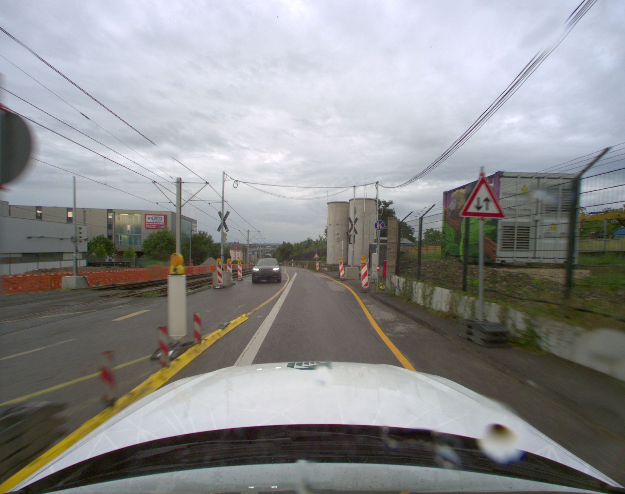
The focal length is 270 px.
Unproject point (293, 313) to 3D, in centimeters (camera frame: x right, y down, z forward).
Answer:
(-53, 184, 753)

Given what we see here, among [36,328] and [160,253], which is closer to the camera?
[36,328]

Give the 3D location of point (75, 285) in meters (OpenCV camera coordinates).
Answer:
(-13.91, 2.23, 15.63)

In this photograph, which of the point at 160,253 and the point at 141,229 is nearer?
the point at 160,253

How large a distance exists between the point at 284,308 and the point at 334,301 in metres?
2.00

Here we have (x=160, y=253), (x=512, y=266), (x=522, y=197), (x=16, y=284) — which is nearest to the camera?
(x=522, y=197)

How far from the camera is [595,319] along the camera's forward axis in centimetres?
371

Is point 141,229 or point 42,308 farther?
point 141,229

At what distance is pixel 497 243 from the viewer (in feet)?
26.3

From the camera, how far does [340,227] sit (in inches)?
1404

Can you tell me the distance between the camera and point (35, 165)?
217 cm

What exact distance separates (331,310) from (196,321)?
4.31 m

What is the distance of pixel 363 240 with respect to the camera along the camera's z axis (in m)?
32.8

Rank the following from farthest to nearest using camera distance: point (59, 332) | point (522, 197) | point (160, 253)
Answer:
point (160, 253), point (522, 197), point (59, 332)

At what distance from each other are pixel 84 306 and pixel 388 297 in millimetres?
10330

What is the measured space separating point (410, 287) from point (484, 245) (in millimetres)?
2503

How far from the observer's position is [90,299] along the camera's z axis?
10.4 m

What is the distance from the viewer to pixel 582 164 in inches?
165

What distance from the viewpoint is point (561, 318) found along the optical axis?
4.05 metres

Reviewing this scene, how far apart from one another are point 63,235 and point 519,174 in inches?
2164

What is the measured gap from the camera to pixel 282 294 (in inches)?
464

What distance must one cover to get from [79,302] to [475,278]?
497 inches

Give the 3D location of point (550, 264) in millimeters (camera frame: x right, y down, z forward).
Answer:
(8282, 598, 9721)
